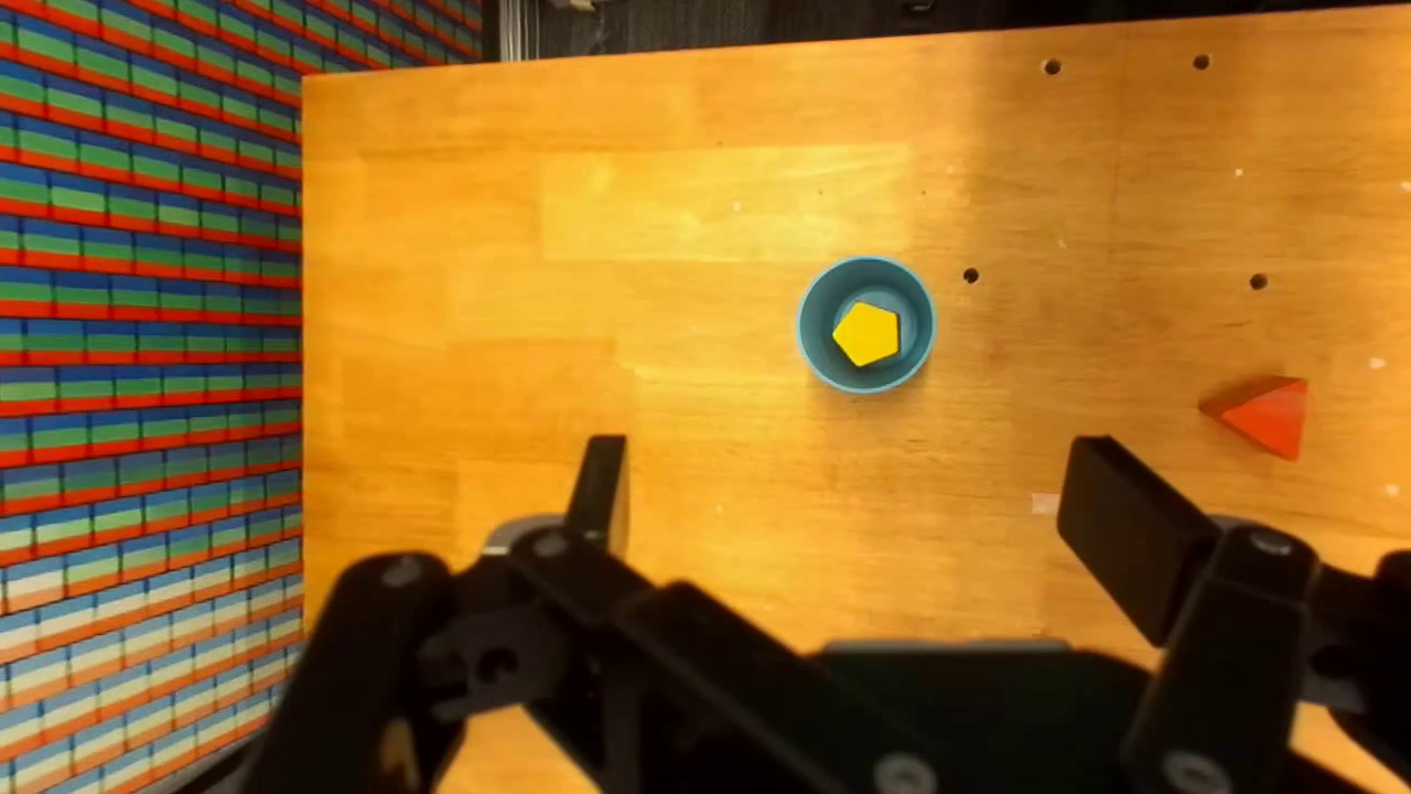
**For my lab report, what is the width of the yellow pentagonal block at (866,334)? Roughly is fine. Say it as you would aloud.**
Four centimetres

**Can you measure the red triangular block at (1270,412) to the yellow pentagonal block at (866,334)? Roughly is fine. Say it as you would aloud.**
Twenty-two centimetres

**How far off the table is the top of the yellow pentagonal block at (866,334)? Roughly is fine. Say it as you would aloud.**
Five centimetres

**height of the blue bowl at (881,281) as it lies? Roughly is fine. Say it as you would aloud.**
Four centimetres

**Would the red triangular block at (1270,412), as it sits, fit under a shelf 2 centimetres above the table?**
No

